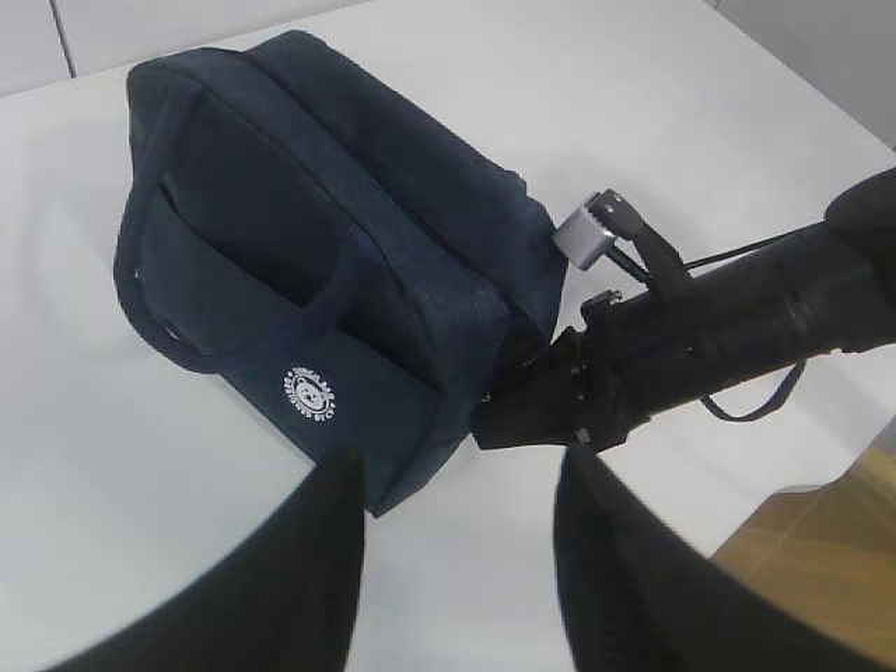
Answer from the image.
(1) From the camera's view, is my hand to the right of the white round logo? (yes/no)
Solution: Yes
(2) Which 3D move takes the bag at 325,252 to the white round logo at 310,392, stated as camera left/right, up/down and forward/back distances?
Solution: Left 1.7cm, then down 6.7cm, then forward 5.1cm
